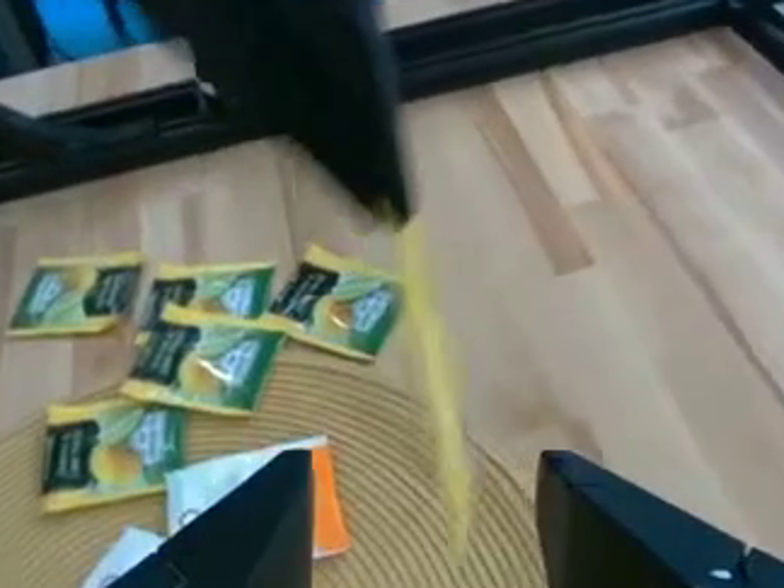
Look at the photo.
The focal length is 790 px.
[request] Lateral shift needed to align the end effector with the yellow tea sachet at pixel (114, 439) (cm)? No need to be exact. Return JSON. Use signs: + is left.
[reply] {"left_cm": 14}
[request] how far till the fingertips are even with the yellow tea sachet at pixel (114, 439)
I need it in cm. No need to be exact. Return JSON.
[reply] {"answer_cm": 27}
